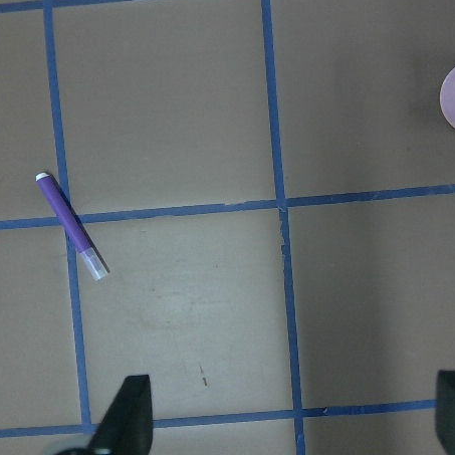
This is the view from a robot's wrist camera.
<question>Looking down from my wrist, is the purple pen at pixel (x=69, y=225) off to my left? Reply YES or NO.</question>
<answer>YES</answer>
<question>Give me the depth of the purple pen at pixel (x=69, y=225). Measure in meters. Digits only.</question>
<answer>0.521</answer>
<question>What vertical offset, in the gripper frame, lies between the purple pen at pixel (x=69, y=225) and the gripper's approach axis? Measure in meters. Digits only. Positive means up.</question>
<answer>+0.006</answer>
